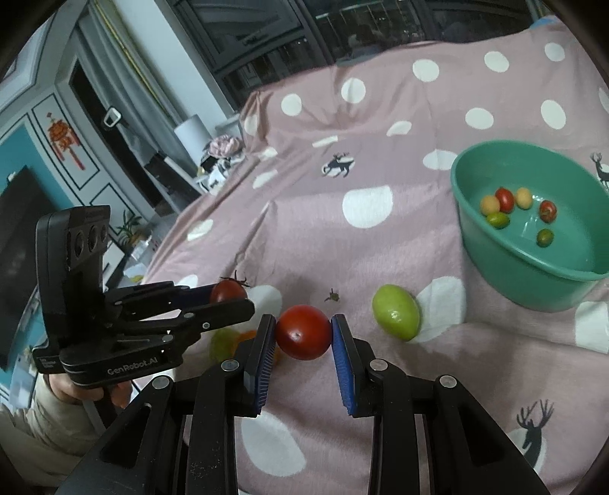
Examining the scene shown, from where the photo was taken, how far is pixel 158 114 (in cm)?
106.0

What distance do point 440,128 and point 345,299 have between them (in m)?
0.423

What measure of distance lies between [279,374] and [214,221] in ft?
1.292

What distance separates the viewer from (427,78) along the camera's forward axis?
0.371m

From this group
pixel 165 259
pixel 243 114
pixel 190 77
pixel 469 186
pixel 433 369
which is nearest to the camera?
pixel 433 369

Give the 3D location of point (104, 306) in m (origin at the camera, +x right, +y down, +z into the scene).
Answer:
(-0.156, 0.036, 0.133)

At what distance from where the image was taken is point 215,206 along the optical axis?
536mm

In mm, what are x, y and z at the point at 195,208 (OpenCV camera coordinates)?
(-279, -137, 561)

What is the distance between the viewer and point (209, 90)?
104.5 centimetres

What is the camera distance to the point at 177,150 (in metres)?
1.249

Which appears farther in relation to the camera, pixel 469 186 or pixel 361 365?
pixel 469 186

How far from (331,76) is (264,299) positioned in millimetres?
574

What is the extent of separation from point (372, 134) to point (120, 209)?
8.032 feet

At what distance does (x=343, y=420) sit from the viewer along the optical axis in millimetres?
139

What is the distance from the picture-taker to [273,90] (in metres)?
0.576

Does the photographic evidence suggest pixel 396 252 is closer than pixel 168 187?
Yes

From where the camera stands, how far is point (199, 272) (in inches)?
15.17
